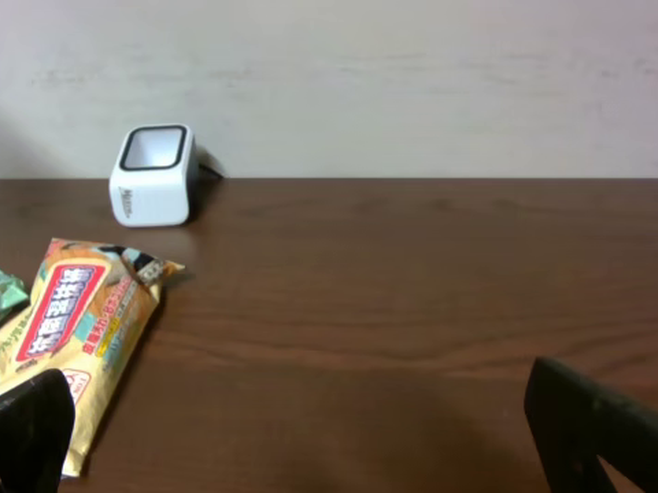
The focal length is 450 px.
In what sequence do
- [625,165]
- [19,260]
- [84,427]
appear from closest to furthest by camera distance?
1. [84,427]
2. [19,260]
3. [625,165]

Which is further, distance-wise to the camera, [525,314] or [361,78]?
[361,78]

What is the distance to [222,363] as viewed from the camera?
324 mm

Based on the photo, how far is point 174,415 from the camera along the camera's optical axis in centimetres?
28.5

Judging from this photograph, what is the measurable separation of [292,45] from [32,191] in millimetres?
420

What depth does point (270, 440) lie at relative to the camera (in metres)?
0.27

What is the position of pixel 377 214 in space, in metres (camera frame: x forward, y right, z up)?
(0.519, 0.055, 0.037)

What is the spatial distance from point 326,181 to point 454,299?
0.28 metres

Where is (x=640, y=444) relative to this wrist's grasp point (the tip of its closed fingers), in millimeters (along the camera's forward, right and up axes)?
(-26, 54, 6)

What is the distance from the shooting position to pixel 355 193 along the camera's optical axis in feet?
1.86

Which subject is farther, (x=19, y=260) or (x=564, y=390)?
(x=19, y=260)

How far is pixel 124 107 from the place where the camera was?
1.893 ft

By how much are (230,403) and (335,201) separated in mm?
311

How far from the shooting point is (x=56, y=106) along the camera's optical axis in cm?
58.0

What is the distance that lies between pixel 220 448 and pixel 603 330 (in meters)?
0.29

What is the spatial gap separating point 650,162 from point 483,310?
15.09 inches

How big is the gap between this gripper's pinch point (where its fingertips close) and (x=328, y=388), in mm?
220

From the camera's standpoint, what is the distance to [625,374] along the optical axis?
0.32 metres

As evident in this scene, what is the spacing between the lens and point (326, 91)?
55.5cm

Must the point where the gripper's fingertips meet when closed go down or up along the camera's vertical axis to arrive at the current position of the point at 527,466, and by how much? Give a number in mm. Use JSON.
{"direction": "down", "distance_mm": 89}

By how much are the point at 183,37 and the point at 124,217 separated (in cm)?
23.2

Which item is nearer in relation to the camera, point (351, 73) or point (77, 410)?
point (77, 410)

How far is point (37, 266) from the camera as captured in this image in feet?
1.43

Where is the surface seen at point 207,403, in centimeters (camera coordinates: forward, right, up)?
(29.3, -8.2, -10.5)

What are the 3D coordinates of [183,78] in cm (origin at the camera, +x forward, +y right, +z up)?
(55.4, -18.7, 21.5)

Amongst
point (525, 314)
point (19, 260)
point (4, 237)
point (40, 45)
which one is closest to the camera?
point (525, 314)

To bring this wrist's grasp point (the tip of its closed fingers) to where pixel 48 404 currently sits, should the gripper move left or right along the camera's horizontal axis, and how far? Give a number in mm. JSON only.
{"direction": "left", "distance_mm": 45}
